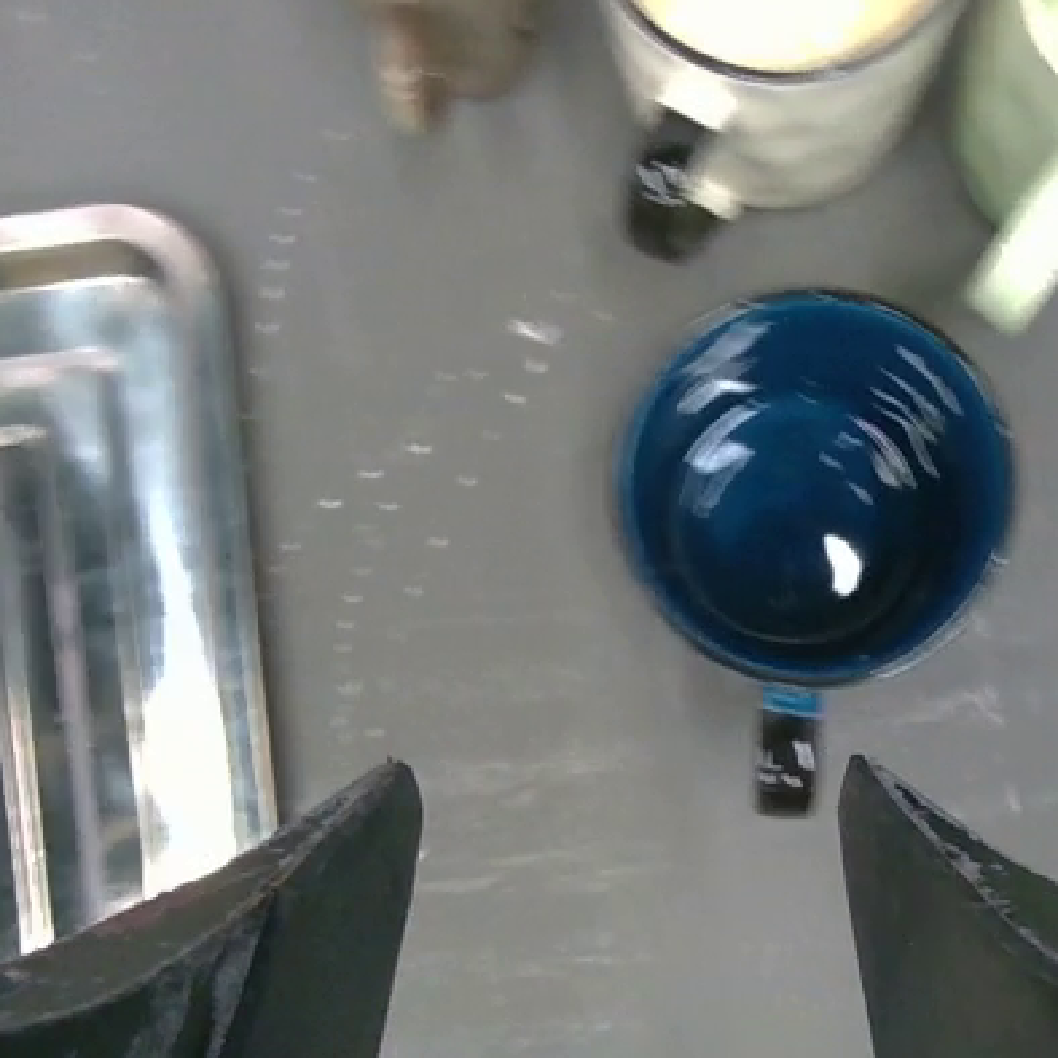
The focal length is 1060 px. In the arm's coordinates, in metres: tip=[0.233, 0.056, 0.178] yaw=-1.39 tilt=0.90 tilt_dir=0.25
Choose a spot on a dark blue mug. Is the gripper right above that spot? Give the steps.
Dark blue mug: pixel (812, 471)
Going straight down, the gripper lands at: (688, 723)
Gap right in the image ≈ 0.037 m
Gap up in the image ≈ 0.075 m
Image right, in the arm's axes = (cos(yaw), sin(yaw)) = (cos(-1.39), sin(-1.39)) = (0.180, -0.984)
Image up, in the arm's axes = (-sin(yaw), cos(yaw)) = (0.984, 0.180)
Move = gap right × image right + gap up × image up = 0.037 × (0.180, -0.984) + 0.075 × (0.984, 0.180) = (0.080, -0.023) m
Goal = tip + move = (0.233, 0.056) + (0.080, -0.023) = (0.313, 0.033) m
Length of the move = √(0.080² + (-0.023)²) = 0.083 m
Lined up (within 0.02 m)? 0.083 ≥ 0.02, so no
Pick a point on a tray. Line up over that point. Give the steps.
Tray: pixel (20, 465)
Going straight down, the gripper lands at: (688, 723)
Gap right in the image ≈ -0.213 m
Gap up in the image ≈ 0.081 m
Image right, in the arm's axes = (cos(yaw), sin(yaw)) = (cos(-1.39), sin(-1.39)) = (0.180, -0.984)
Image up, in the arm's axes = (-sin(yaw), cos(yaw)) = (0.984, 0.180)
Move = gap right × image right + gap up × image up = -0.213 × (0.180, -0.984) + 0.081 × (0.984, 0.180) = (0.041, 0.224) m
Goal = tip + move = (0.233, 0.056) + (0.041, 0.224) = (0.274, 0.280) m
Length of the move = √(0.041² + 0.224²) = 0.228 m
Lined up before moving (within 0.02 m)? 0.228 ≥ 0.02, so no
